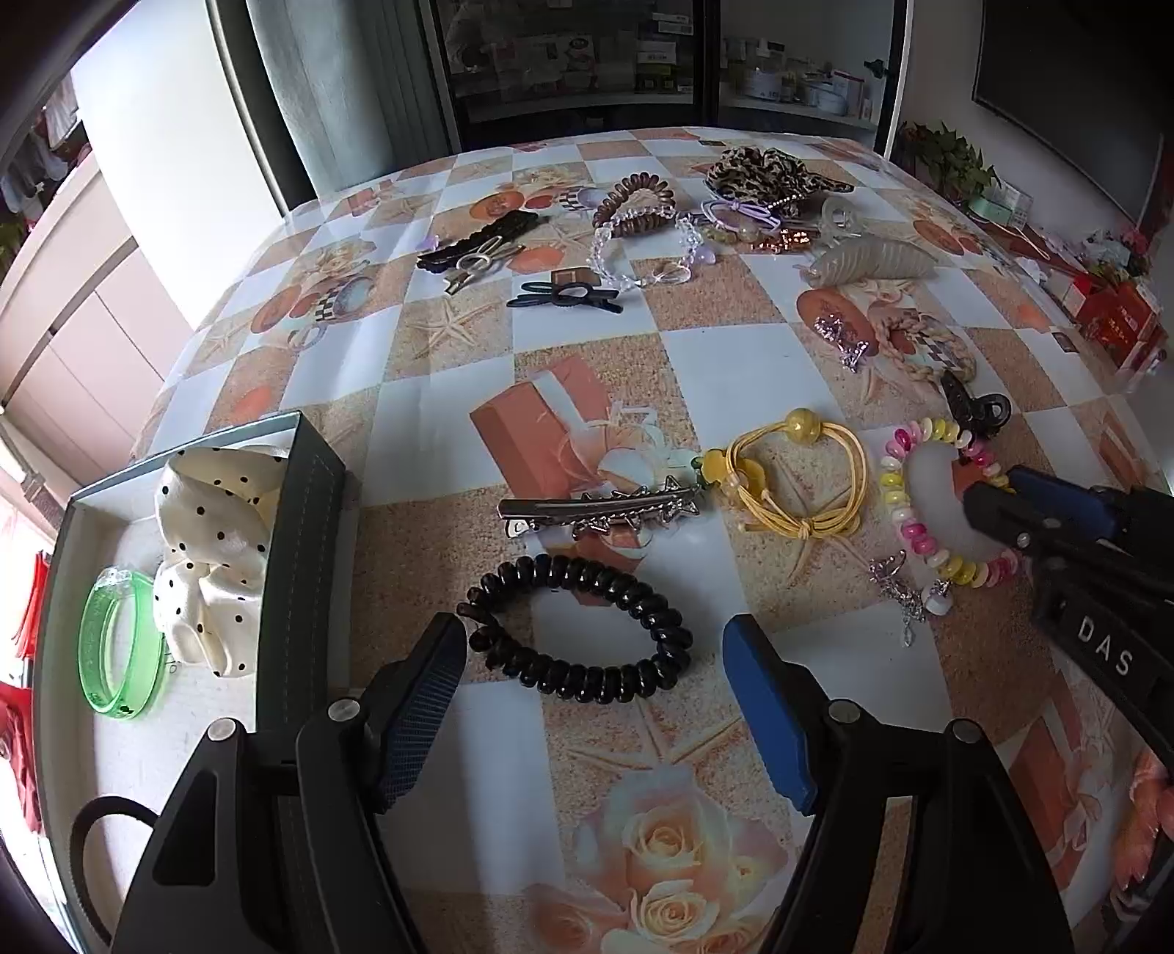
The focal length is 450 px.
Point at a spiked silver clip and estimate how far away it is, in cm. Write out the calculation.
Pixel: (588, 514)
Endpoints: (505, 523), (698, 496)
Size in the image = √((698 − 505)² + (523 − 496)²) = 195 px
True size ≈ 6.2 cm
Distance from the camera = focal length × true size / size in the image = 450 × 6.2 / 195 = 14.3 cm
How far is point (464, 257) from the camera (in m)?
0.221
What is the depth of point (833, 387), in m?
0.166
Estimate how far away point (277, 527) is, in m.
0.110
